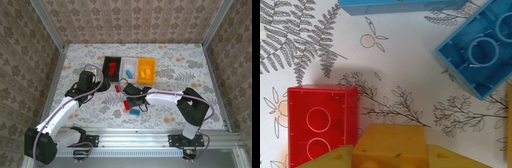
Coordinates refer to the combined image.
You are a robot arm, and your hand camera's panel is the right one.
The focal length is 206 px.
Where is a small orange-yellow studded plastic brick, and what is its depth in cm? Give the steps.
Location: (390, 163)
Edge pixels: (352, 164), (428, 164)
Size in pixels = 428 - 352 = 76 px
Actual size ~ 2.9 cm
Distance from the camera = focal length * actual size / size in pixels = 206 * 2.9 / 76 = 7.9 cm
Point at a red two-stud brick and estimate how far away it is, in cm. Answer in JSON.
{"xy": [322, 122], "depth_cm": 10.4}
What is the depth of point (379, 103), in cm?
12.2
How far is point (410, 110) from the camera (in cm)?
12.0
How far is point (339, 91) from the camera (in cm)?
10.0
